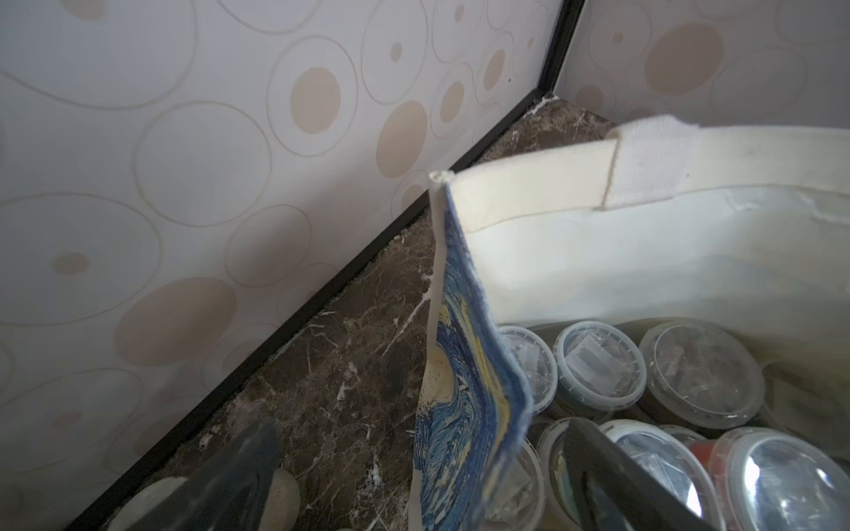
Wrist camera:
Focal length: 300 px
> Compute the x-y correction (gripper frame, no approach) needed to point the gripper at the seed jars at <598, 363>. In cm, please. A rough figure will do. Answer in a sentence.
The sideways and vertical offset from the gripper's axis to the seed jars at <598, 363> is 14 centimeters right and 9 centimeters down.
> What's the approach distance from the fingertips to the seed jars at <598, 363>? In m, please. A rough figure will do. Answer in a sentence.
Moving straight along its axis, the tool tip reaches the level of the seed jars at <598, 363> after 0.12 meters.
